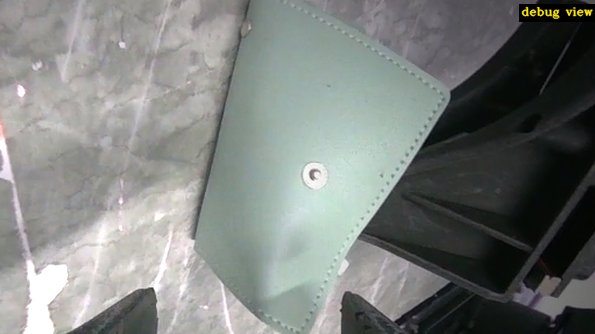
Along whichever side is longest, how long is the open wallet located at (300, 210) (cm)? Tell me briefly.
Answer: About 10.3 centimeters, I think.
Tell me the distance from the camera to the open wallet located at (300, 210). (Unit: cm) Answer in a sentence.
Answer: The camera is 17.6 centimeters from the open wallet located at (300, 210).
